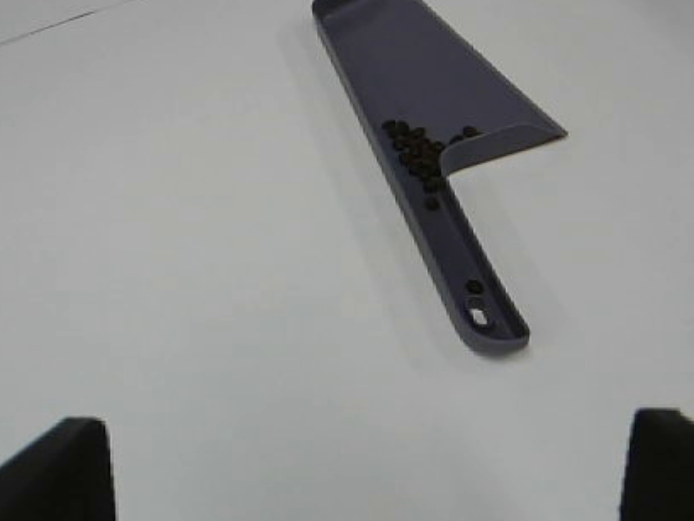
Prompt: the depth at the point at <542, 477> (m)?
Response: 0.38 m

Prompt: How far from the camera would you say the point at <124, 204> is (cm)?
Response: 54 cm

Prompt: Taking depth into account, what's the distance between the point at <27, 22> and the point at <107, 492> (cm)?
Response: 66 cm

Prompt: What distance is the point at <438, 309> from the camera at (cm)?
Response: 45 cm

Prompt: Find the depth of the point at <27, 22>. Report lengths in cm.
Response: 69 cm

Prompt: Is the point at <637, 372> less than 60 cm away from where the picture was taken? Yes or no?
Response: yes

